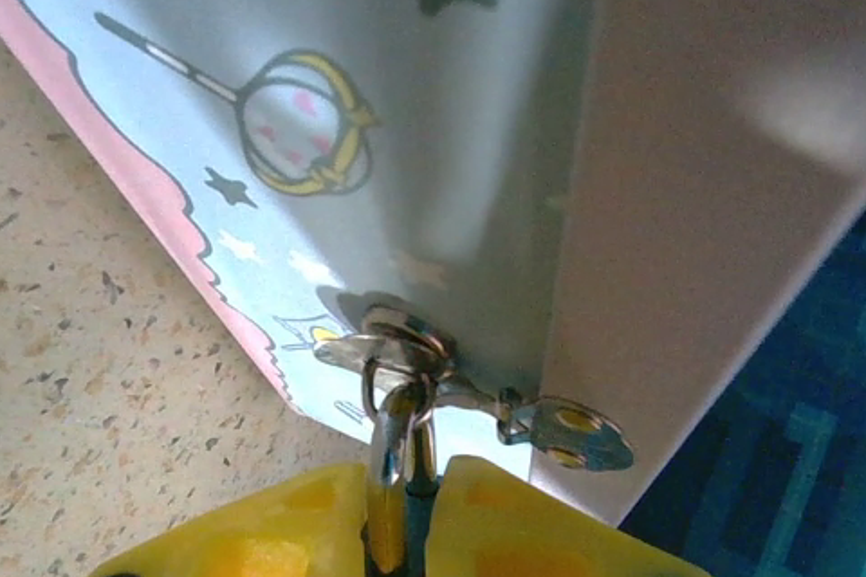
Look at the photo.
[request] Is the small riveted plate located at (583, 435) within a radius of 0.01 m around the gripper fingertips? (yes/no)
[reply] No
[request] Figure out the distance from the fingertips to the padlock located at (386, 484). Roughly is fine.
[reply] 2 cm
